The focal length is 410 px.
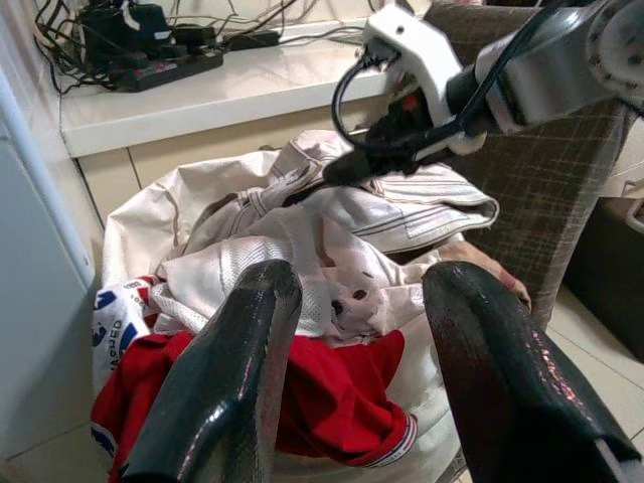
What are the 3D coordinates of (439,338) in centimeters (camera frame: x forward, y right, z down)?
(9.5, 2.7, 2.2)

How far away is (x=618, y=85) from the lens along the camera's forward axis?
21.7cm

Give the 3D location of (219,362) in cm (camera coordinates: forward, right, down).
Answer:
(6.1, -1.6, 1.8)

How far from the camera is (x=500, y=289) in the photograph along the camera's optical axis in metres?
0.078

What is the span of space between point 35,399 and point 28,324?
0.074 metres

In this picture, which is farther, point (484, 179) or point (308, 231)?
point (484, 179)

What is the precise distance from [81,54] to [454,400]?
794 mm

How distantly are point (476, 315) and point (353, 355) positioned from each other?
0.191 metres

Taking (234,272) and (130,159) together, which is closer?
(234,272)

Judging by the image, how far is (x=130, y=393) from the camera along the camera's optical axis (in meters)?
0.252

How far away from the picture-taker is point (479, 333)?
0.070 meters

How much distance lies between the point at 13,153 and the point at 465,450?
30.4cm

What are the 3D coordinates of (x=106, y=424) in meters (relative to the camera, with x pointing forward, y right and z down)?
(0.260, -0.139, 0.114)

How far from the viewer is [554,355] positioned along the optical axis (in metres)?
0.062

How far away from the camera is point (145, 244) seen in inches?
16.96

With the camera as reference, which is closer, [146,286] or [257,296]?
[257,296]

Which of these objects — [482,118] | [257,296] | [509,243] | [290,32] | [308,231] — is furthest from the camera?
[290,32]

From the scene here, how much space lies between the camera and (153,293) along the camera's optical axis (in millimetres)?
302

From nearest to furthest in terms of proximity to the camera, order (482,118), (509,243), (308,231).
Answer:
(482,118) → (308,231) → (509,243)

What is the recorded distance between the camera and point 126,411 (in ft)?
0.829

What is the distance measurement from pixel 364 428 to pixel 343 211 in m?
0.191

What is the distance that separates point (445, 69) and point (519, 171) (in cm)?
27.9

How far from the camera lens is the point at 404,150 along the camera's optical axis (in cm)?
27.9
